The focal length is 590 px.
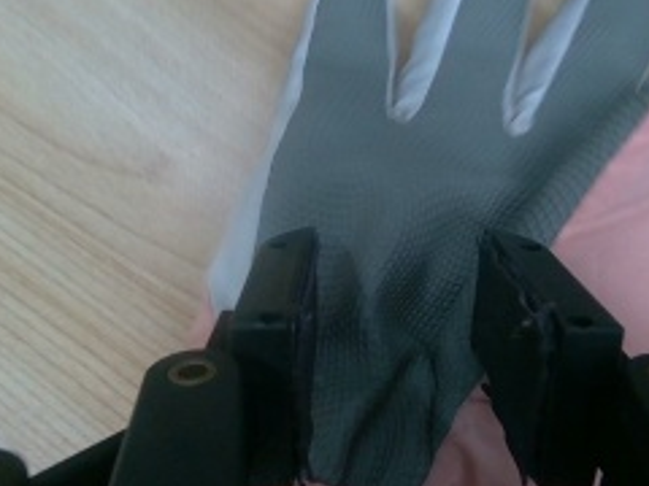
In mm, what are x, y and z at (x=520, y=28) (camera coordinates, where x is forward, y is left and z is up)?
(142, -48, 52)

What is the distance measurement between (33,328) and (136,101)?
0.061m

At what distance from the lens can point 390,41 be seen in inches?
5.10

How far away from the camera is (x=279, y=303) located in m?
0.075

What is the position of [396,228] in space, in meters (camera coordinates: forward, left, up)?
(0.099, -0.012, 0.002)

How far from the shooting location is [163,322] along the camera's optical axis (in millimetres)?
135

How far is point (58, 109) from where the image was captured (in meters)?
0.147

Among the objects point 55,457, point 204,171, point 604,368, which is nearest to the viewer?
point 604,368

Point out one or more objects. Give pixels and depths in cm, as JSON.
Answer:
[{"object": "grey glove", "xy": [404, 214], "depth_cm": 9.9}]

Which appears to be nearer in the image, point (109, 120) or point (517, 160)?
point (517, 160)

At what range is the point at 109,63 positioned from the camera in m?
0.153

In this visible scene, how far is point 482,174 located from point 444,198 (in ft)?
0.037

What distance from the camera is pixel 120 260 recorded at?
0.453 ft

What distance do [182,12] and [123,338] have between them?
0.290 feet

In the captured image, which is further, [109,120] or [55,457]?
[109,120]

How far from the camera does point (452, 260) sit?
0.328 ft

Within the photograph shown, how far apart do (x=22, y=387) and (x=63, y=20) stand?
0.306ft

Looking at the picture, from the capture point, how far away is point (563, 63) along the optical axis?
0.138 meters
